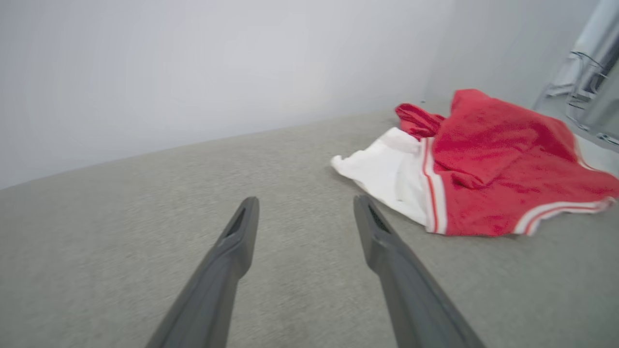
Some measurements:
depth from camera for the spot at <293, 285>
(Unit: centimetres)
18.2 cm.
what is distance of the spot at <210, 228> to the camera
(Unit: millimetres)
223 mm, roughly.
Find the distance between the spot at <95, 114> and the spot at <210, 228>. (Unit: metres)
About 0.381 m apart.
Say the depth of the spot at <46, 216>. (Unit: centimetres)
Estimated at 23.9 cm.
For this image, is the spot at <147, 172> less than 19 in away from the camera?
yep
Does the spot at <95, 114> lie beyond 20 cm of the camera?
yep
